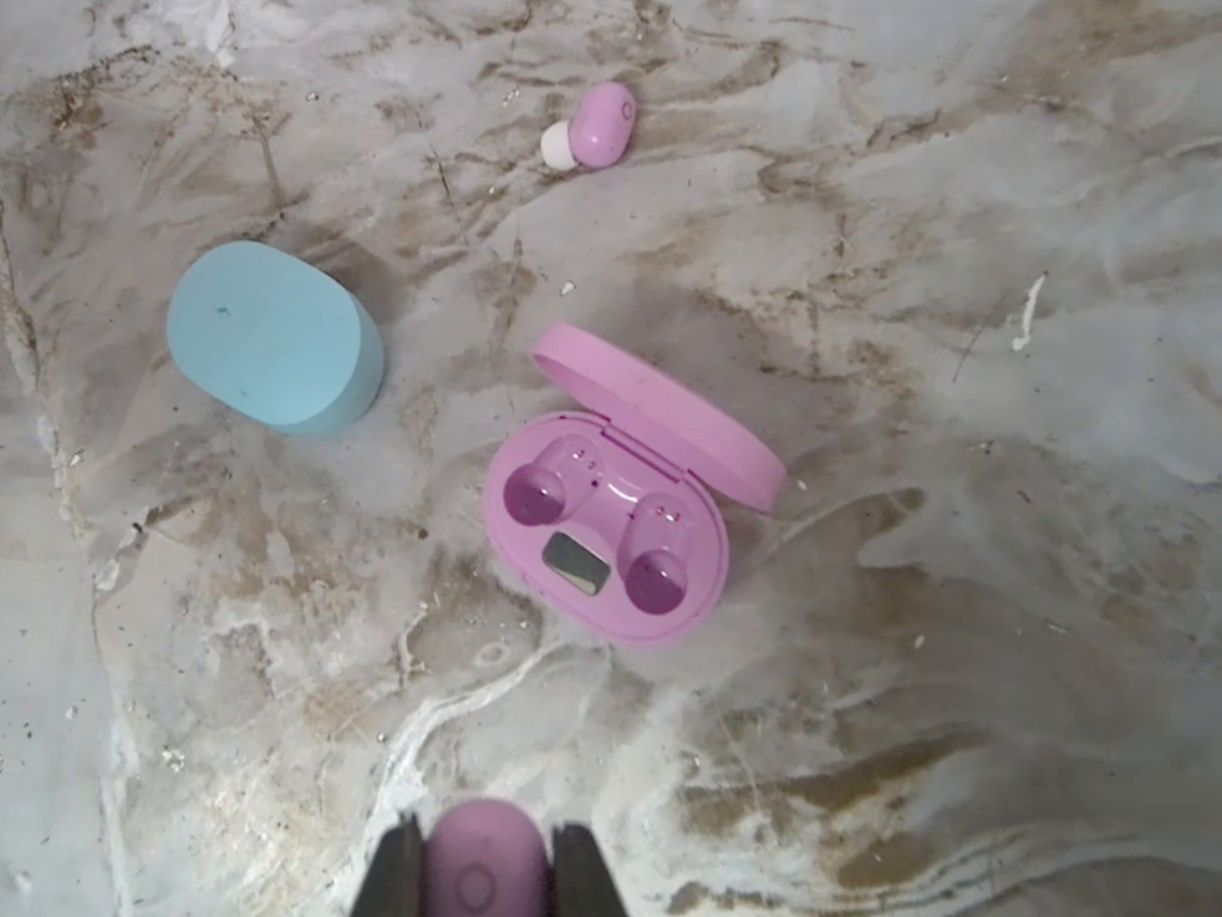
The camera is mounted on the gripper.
Calculate the distance from the pink charging case at x=601, y=514 to the blue case at x=270, y=332. Round it. Spell it out.
Four inches
Would you say the pink charging case at x=601, y=514 is wider than 3.3 inches? (yes/no)
No
Tell me the distance from the camera to the pink charging case at x=601, y=514. Round it. Spell it out.
Eight inches
